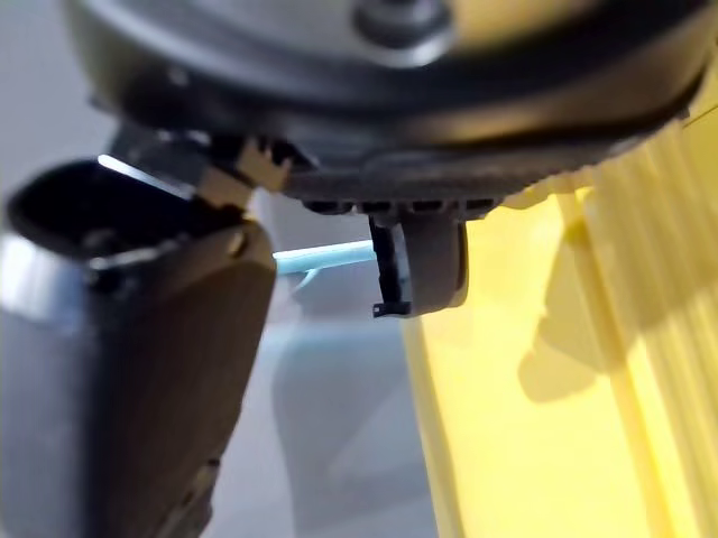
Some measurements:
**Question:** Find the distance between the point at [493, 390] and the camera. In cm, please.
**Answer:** about 19.7 centimeters

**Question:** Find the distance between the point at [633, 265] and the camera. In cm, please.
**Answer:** about 10.3 centimeters

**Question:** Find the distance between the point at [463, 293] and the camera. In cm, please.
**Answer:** about 14.4 centimeters

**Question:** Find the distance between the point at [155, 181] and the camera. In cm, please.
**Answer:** about 5.1 centimeters

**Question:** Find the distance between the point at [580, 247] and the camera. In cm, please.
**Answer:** about 11.7 centimeters

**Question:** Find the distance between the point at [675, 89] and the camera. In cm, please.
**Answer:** about 4.9 centimeters

